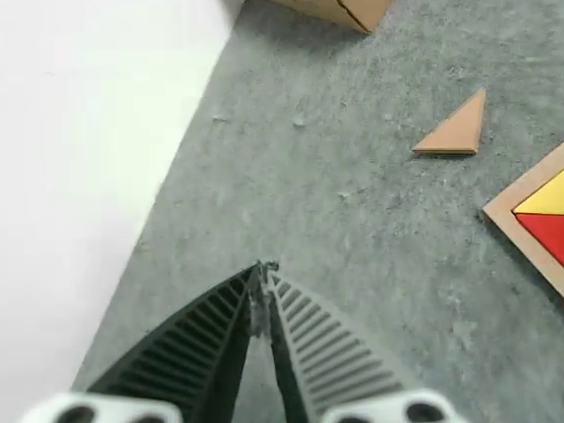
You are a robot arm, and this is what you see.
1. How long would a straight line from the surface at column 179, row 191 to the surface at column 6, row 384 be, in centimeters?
24 cm or so.
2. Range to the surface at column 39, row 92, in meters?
Somewhere near 0.33 m.
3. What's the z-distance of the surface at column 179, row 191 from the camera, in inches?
Roughly 16 in from the viewpoint.
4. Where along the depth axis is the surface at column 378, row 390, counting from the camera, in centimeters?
Depth: 8 cm.
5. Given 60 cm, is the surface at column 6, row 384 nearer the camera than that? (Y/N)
Y
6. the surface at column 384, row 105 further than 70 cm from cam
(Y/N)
N
